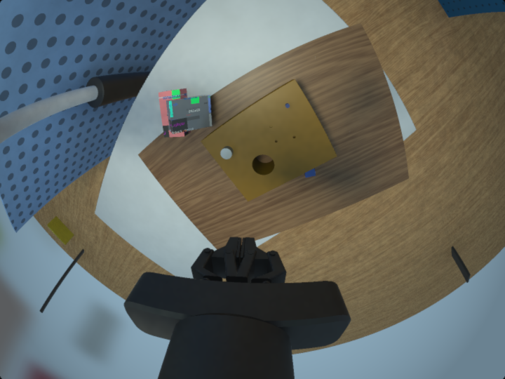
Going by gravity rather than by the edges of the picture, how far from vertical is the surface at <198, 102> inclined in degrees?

50 degrees

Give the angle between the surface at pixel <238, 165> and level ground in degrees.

0 degrees

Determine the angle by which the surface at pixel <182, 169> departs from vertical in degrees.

90 degrees

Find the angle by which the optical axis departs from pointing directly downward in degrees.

32 degrees

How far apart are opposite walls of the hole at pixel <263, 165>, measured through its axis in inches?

2 in

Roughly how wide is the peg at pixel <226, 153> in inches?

1 in

